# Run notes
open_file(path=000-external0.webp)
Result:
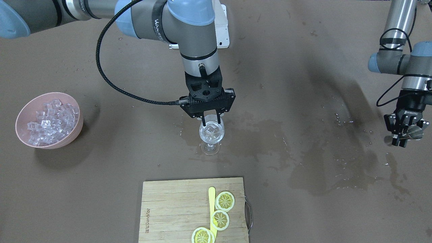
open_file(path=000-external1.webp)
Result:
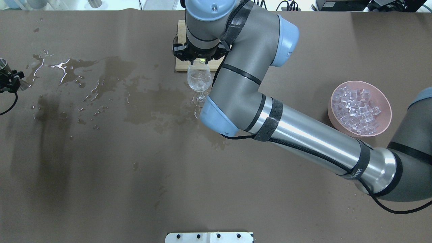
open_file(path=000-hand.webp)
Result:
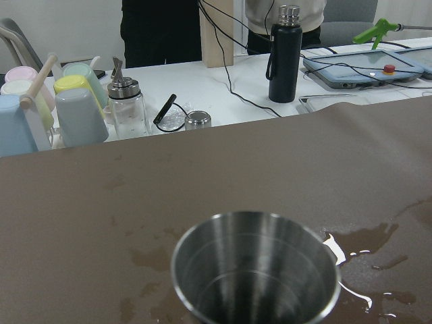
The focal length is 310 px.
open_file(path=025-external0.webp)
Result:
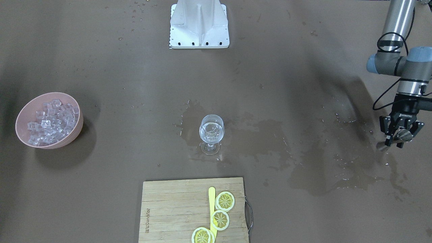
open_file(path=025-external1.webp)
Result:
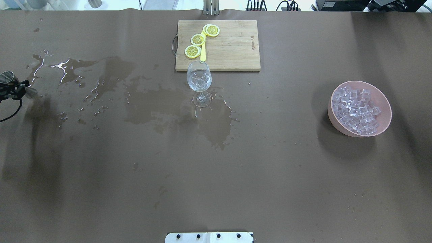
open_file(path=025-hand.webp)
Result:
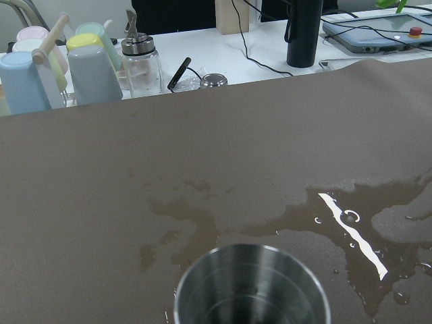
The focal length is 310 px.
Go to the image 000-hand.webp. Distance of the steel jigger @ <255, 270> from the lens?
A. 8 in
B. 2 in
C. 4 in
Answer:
A
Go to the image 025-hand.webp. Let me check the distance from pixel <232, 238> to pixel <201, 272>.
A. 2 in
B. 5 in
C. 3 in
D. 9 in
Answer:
C
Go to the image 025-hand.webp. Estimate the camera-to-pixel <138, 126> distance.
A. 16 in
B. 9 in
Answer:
A
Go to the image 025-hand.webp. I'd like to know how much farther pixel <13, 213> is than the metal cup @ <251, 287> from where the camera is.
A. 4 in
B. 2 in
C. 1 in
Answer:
A
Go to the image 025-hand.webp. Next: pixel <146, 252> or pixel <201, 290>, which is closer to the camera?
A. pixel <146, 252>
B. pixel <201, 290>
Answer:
B
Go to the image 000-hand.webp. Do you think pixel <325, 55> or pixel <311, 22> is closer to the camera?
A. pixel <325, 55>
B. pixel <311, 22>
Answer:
A
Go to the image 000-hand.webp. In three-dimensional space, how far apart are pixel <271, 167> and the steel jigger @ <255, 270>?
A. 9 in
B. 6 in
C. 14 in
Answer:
A
